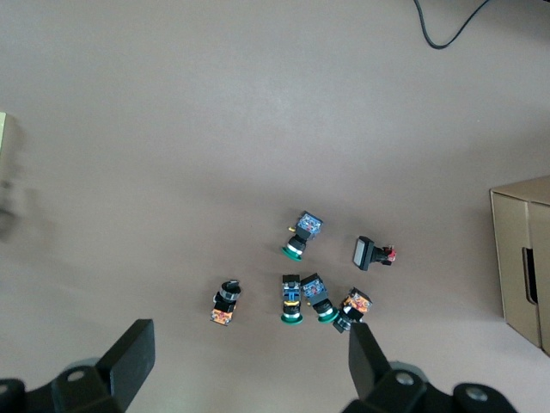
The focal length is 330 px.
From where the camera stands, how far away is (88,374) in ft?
0.351

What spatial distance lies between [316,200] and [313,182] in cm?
3.1

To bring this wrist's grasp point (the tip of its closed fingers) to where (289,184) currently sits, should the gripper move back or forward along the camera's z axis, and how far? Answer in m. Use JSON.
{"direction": "forward", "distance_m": 0.385}

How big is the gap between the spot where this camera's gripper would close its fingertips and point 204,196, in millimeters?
414

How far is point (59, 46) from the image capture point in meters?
0.517

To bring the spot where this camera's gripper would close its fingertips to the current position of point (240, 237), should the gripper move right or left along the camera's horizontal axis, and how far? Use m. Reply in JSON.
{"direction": "left", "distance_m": 0.052}

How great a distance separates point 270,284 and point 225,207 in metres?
0.155

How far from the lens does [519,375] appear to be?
60.4 cm

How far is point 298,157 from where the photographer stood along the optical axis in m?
0.540

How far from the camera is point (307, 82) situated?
1.701 ft

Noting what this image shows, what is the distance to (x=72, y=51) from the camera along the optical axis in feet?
1.697

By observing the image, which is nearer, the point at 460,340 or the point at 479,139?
the point at 479,139

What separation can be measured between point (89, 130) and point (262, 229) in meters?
0.326

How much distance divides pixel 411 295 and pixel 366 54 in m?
0.407

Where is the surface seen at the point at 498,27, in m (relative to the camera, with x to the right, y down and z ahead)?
(0.335, -0.273, 0.499)

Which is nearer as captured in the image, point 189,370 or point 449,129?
point 449,129

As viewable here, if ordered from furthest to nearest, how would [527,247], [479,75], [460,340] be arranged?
[460,340]
[479,75]
[527,247]

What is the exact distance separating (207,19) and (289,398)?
671 mm

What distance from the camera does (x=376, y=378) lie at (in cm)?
11.3

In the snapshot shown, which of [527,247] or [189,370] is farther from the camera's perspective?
[189,370]

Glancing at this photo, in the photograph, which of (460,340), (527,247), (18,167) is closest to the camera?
(527,247)

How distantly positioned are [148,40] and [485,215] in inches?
24.13

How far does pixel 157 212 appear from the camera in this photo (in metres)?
0.562

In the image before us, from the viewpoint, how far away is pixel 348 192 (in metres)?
0.549

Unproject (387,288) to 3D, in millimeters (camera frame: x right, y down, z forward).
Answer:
(192, 141, 578)

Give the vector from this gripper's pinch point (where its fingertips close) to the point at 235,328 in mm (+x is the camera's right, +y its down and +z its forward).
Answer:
(-65, 157, 435)

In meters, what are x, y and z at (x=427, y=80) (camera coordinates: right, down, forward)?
(0.234, -0.198, 0.514)
